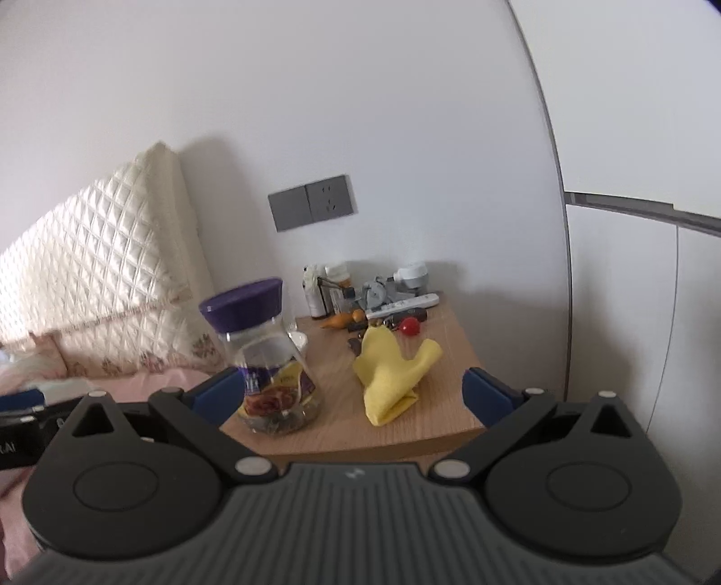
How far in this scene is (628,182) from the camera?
0.408 meters

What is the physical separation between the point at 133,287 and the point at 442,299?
2.214 feet

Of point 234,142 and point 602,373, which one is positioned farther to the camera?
point 234,142

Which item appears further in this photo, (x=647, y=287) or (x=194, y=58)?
(x=194, y=58)

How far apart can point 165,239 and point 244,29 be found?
52.8 cm

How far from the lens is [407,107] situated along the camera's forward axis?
64.1cm

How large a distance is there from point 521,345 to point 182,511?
0.836 metres

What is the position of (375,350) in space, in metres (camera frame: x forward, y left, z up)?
(0.461, -0.022, -0.085)

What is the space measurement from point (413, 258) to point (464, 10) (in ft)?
1.926

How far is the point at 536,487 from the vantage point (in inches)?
1.87

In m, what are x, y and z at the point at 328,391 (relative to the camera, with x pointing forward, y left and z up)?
(0.460, 0.042, -0.144)

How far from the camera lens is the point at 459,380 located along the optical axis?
410mm

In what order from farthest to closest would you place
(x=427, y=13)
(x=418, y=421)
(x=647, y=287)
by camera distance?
(x=427, y=13), (x=647, y=287), (x=418, y=421)

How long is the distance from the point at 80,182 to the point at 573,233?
4.254ft

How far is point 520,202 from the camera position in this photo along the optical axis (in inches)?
26.03

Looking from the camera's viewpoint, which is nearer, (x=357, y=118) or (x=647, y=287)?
(x=647, y=287)

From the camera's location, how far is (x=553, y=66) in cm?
48.9

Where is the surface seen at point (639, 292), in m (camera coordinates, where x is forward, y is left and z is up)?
(0.434, -0.466, -0.008)

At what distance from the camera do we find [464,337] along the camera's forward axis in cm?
51.9

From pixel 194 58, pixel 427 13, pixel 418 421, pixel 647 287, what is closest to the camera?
pixel 418 421

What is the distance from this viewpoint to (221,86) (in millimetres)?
658

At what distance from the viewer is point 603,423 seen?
6.8cm

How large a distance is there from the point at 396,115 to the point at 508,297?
465 millimetres
